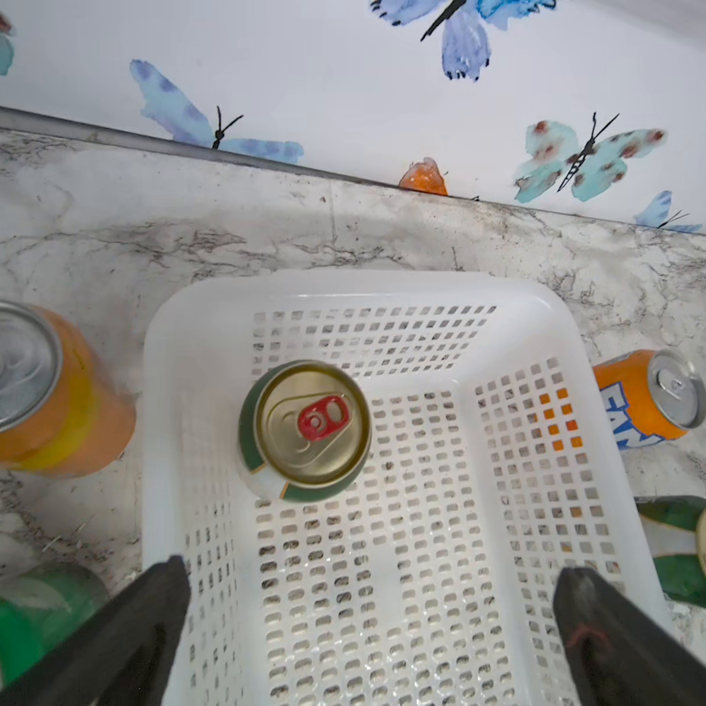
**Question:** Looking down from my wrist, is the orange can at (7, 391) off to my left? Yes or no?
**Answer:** Yes

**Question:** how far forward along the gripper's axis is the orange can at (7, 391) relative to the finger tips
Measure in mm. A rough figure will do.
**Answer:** 69

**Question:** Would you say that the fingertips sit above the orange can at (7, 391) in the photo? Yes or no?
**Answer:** No

